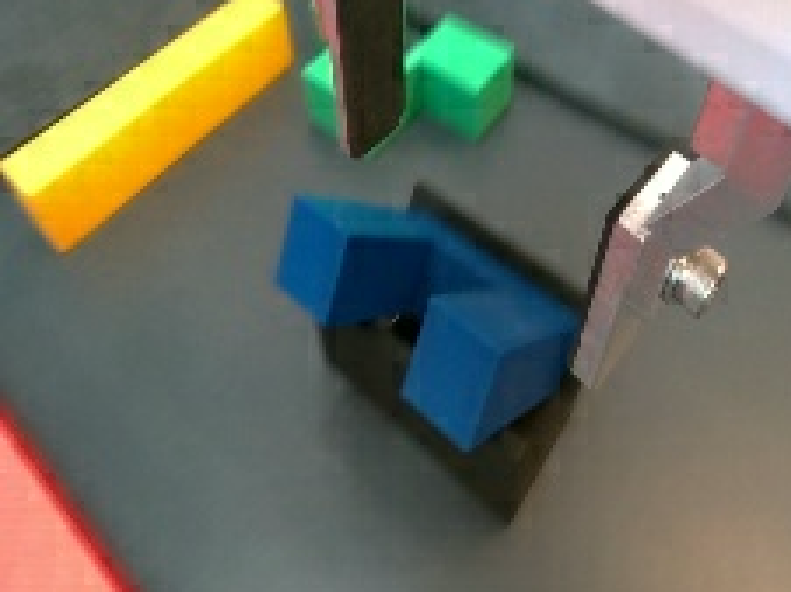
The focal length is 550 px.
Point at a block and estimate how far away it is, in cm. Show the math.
Pixel: (92, 162)
Opposite edges: (29, 209), (285, 26)
Span in pixels = √((285 - 29)² + (209 - 26)²) = 315 px
Actual span ≈ 19.9 cm
Distance = focal length · actual span / span in pixels = 550 · 19.9 / 315 = 34.7 cm
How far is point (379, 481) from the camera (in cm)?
26.5
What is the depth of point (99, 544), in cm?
24.2
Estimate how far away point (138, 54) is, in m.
0.433
